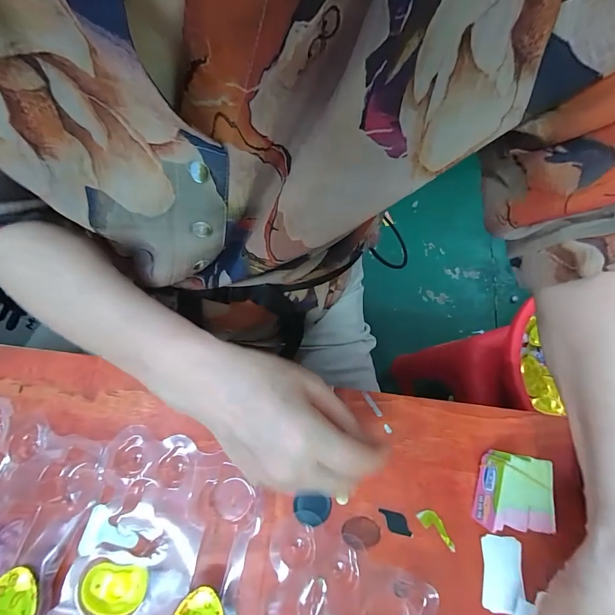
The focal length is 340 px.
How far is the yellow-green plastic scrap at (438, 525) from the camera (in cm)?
28.6
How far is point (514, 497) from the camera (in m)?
0.265
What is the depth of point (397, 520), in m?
0.286
